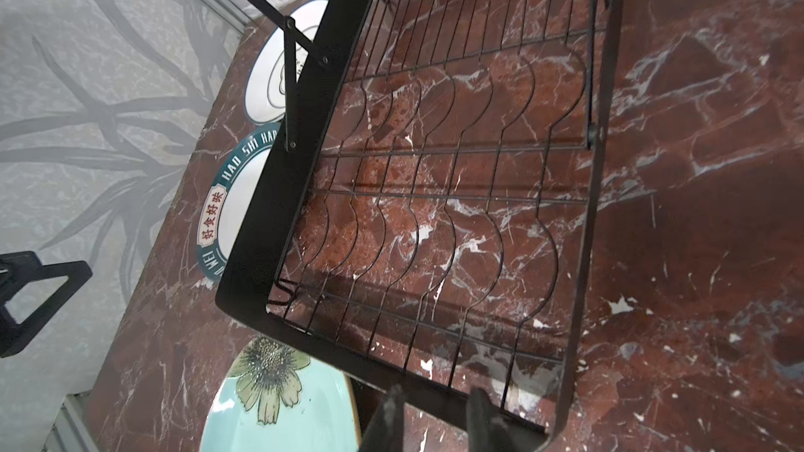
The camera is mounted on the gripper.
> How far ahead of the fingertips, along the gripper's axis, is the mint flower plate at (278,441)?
Approximately 11.2 cm.
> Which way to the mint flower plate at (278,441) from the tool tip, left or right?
Left.
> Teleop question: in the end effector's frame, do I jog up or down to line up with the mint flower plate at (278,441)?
Down.
